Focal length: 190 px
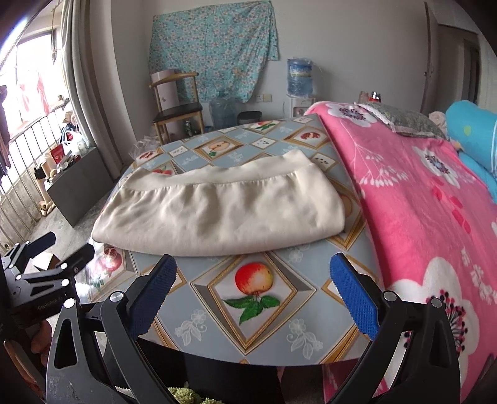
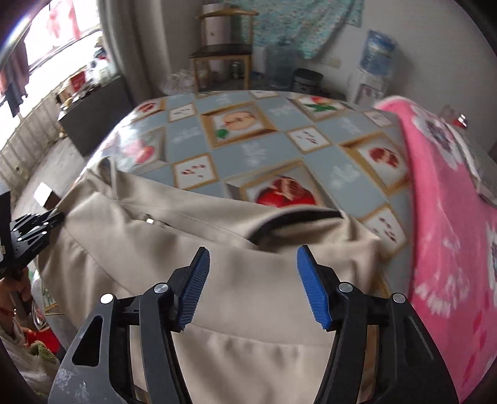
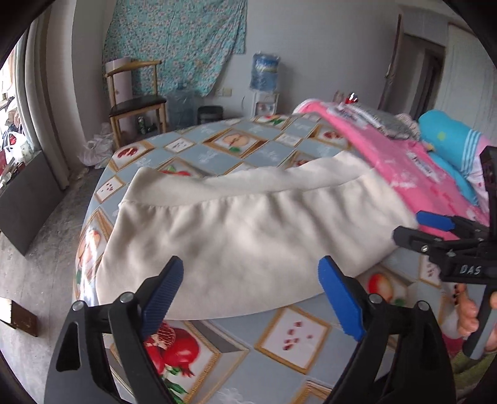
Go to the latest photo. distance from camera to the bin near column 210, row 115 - 1437 mm
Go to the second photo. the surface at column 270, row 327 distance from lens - 147 mm
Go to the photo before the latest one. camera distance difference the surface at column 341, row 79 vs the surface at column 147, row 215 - 1102 mm
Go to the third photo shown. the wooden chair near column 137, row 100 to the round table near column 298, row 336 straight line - 1522 mm
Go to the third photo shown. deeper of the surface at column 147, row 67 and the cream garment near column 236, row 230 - The surface at column 147, row 67
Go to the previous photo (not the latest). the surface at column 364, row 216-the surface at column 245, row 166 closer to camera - The surface at column 364, row 216
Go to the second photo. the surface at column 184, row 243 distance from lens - 185 mm
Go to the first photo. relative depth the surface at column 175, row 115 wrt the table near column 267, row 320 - 1021 mm
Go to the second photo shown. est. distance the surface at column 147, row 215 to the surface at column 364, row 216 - 269 mm
